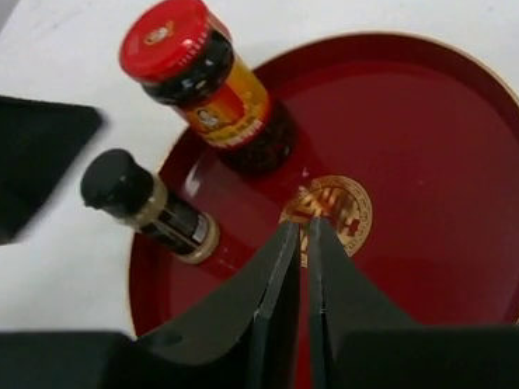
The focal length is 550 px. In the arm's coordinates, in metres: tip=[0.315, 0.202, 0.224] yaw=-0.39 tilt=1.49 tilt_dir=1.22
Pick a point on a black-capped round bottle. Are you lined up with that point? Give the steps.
Black-capped round bottle: pixel (122, 190)
Spot straight below the gripper: (461, 387)
Offset right in the picture ≈ -0.166 m
Offset up in the picture ≈ 0.108 m
Picture right, in the arm's axes = (cos(yaw), sin(yaw)) = (cos(-0.39), sin(-0.39)) = (0.925, -0.380)
Picture up, in the arm's axes = (-sin(yaw), cos(yaw)) = (0.380, 0.925)
Move = offset right × picture right + offset up × picture up = -0.166 × (0.925, -0.380) + 0.108 × (0.380, 0.925) = (-0.113, 0.163) m
Target = tip + move = (0.315, 0.202) + (-0.113, 0.163) = (0.202, 0.365) m
Distance to move = √((-0.113)² + 0.163²) = 0.198 m
Lined up (within 0.02 m)? 0.198 ≥ 0.02, so no
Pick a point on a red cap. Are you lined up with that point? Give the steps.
Red cap: pixel (167, 37)
Spot straight below the gripper: (461, 387)
Offset right in the picture ≈ -0.120 m
Offset up in the picture ≈ 0.184 m
Picture right, in the arm's axes = (cos(yaw), sin(yaw)) = (cos(-0.39), sin(-0.39)) = (0.925, -0.380)
Picture up, in the arm's axes = (-sin(yaw), cos(yaw)) = (0.380, 0.925)
Move = offset right × picture right + offset up × picture up = -0.120 × (0.925, -0.380) + 0.184 × (0.380, 0.925) = (-0.041, 0.216) m
Target = tip + move = (0.315, 0.202) + (-0.041, 0.216) = (0.274, 0.418) m
Distance to move = √((-0.041)² + 0.216²) = 0.220 m
Lined up (within 0.02 m)? 0.220 ≥ 0.02, so no
